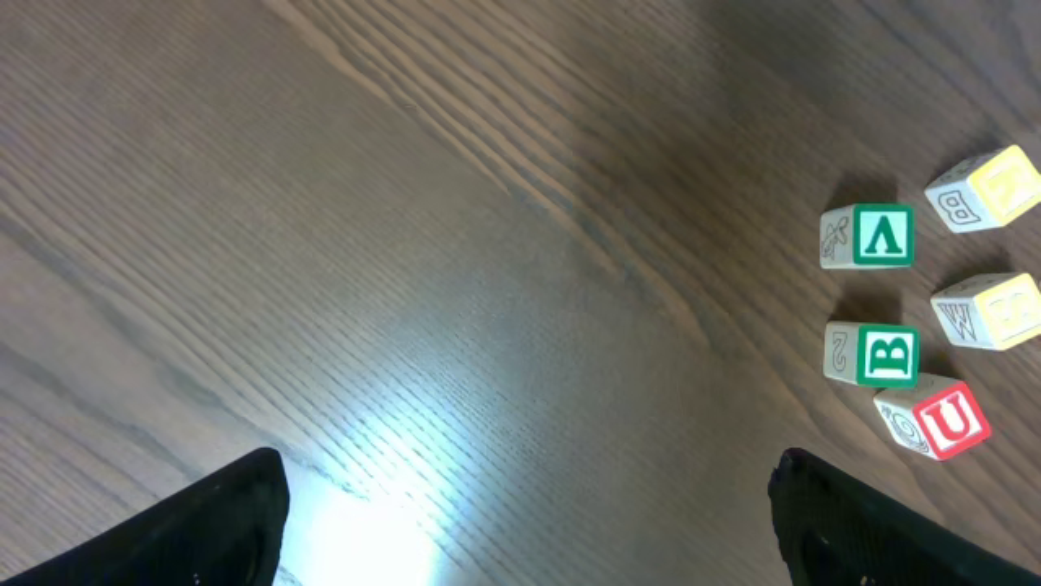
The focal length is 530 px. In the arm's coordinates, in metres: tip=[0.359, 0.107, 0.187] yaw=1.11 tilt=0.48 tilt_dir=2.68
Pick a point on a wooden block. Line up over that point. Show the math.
Wooden block: at (934, 417)
Going straight down, the gripper lands at: (522, 364)
Offset right in the picture ≈ 0.202 m
Offset up in the picture ≈ -0.020 m
Picture right, in the arm's axes = (cos(yaw), sin(yaw)) = (cos(1.11), sin(1.11)) = (0.445, 0.896)
Picture up, in the arm's axes = (-sin(yaw), cos(yaw)) = (-0.896, 0.445)
Move = offset right · picture right + offset up · picture up = 0.202 · (0.445, 0.896) + (-0.020) · (-0.896, 0.445) = (0.108, 0.172) m
New position = tip + move = (0.359, 0.107) + (0.108, 0.172) = (0.467, 0.279) m
Length of the move = √(0.108² + 0.172²) = 0.203 m
Lined up to begin with (within 0.02 m)? 0.203 ≥ 0.02, so no
